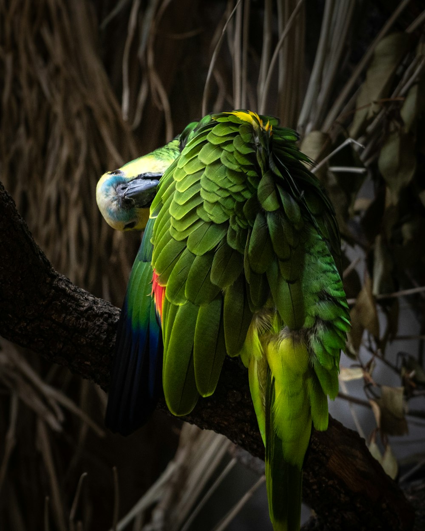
How long is the dried leaf at pixel (378, 78) in reality? In centimeters, please.

8.5 cm.

